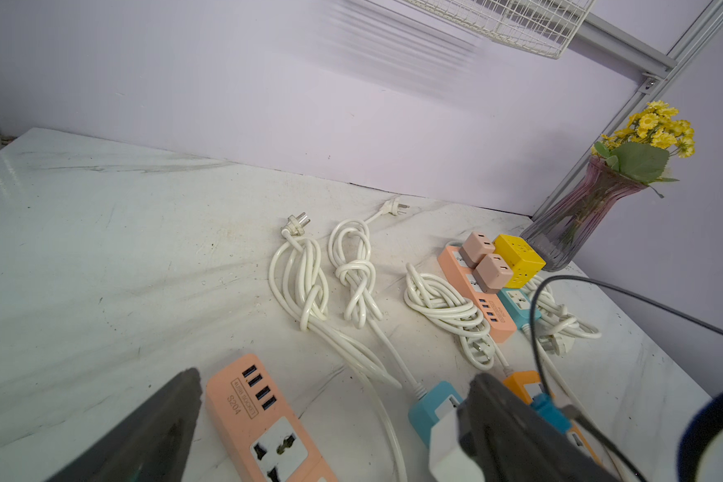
In this image, the yellow cube socket sits on the gripper's right.
In this image, the peach power strip seen at (274, 453) sits on the gripper's left.
In this image, the plug seen at (441, 400) sits on the gripper's right.
The yellow cube socket sits 0.439 m from the camera.
